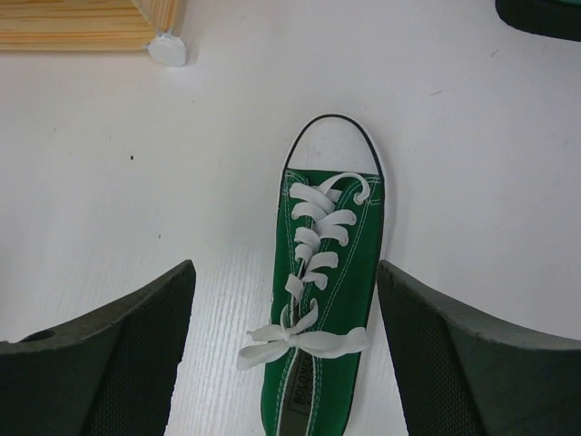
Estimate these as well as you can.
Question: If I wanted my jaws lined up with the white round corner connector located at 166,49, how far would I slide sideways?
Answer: left: 11.7 cm

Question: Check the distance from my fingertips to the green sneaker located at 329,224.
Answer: 10.8 cm

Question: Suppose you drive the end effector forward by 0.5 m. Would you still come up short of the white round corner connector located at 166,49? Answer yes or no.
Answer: no

